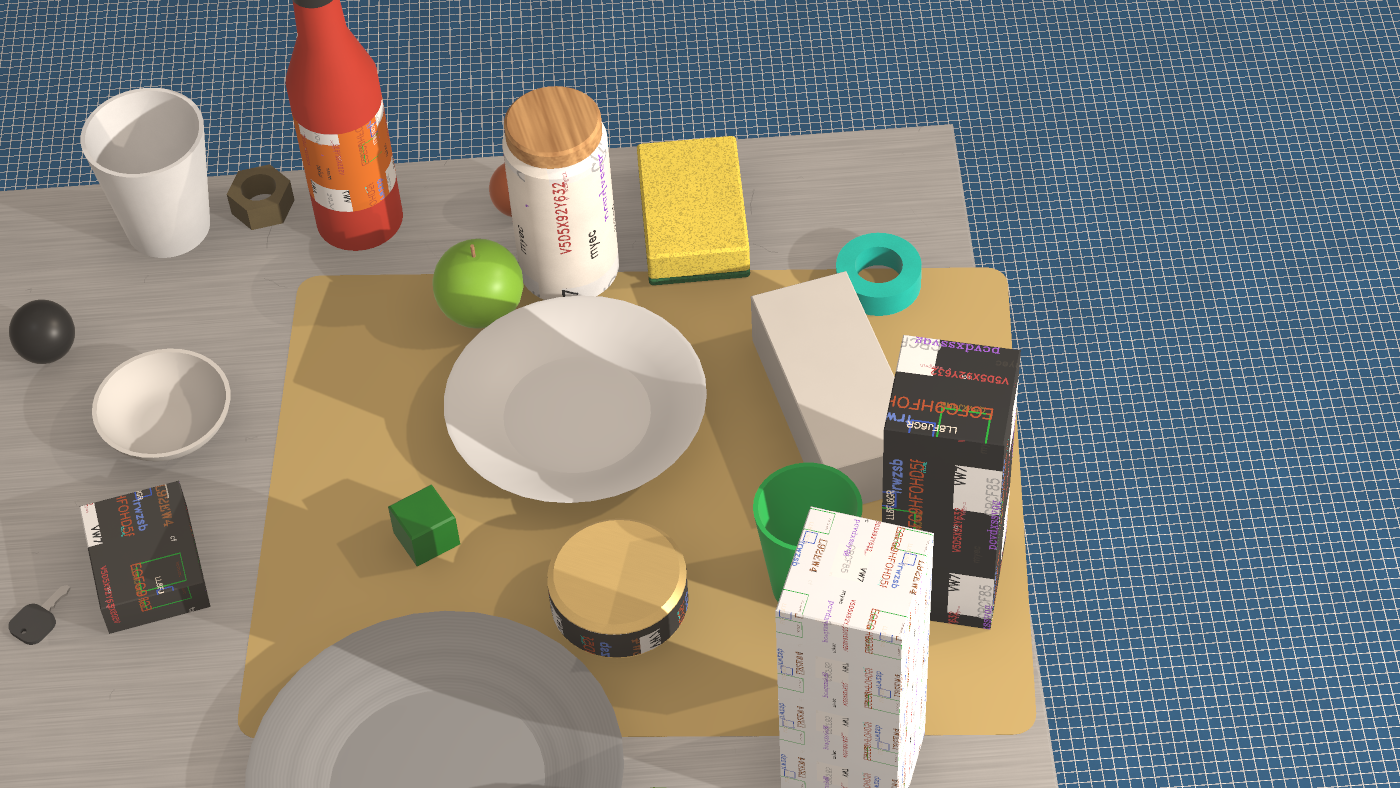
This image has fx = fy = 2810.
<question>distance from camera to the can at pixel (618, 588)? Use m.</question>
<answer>1.70 m</answer>
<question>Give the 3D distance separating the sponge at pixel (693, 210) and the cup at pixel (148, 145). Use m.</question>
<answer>0.38 m</answer>
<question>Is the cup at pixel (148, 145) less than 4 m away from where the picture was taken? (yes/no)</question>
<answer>Yes</answer>
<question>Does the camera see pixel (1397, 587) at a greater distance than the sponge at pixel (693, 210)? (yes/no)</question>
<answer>Yes</answer>
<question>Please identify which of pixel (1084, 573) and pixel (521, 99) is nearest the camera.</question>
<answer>Pixel (521, 99)</answer>
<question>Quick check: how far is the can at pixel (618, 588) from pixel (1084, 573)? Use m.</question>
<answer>1.15 m</answer>
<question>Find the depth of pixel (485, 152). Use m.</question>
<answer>3.15 m</answer>
